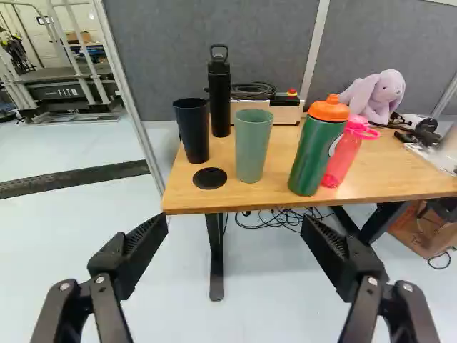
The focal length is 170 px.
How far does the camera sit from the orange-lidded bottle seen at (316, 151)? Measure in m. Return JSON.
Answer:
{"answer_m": 0.334}
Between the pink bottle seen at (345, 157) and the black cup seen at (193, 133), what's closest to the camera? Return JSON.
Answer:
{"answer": "pink bottle"}
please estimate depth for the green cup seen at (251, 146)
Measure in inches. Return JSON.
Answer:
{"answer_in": 14.7}
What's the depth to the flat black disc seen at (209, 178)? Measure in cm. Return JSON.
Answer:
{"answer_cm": 46.0}
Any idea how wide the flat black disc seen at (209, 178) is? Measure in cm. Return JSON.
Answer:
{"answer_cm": 9.2}
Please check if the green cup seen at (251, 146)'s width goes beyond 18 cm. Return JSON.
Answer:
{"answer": false}
